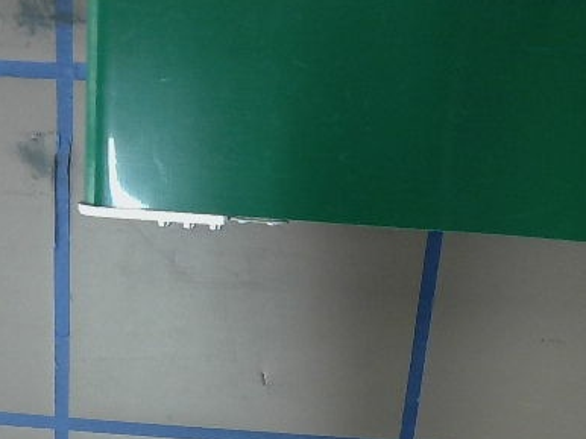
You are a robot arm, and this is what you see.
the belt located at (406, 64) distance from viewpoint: 37.2 cm.
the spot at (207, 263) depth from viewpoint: 45.6 cm.
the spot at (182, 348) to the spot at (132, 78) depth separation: 10.0 cm.
